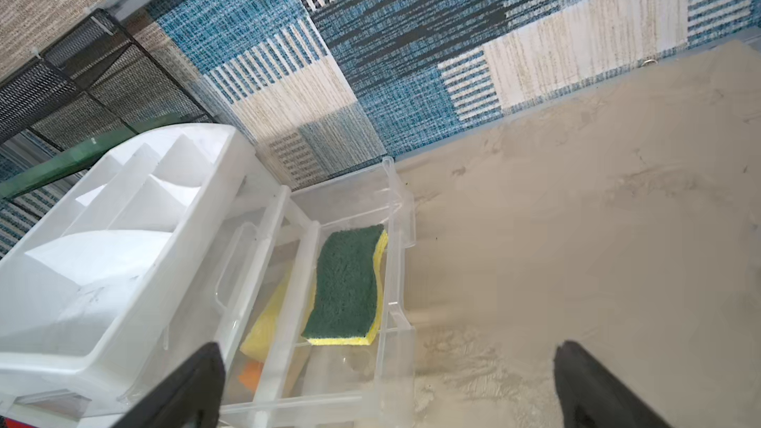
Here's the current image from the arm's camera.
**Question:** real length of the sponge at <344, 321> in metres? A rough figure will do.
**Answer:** Approx. 0.11 m

